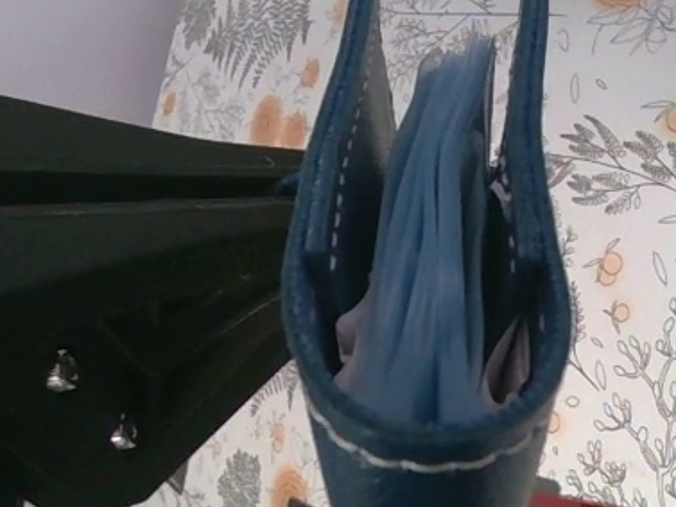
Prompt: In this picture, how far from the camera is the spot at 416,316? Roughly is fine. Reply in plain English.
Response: The distance between the lens and the spot at 416,316 is 6 centimetres.

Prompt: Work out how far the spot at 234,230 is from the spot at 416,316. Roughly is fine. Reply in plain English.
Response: A straight line from the spot at 234,230 to the spot at 416,316 would be 7 centimetres long.

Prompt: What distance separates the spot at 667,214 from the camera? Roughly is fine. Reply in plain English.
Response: The spot at 667,214 appears at a camera distance of 28 centimetres.

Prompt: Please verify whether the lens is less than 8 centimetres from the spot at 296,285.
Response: Yes

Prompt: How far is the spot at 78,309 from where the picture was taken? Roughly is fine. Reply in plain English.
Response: From the lens, the spot at 78,309 is about 12 centimetres away.

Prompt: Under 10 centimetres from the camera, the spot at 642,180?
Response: No

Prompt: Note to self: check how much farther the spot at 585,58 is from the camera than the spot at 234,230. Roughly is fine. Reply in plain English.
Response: Along the optical axis, the spot at 585,58 is offset behind the spot at 234,230 by 20 centimetres.

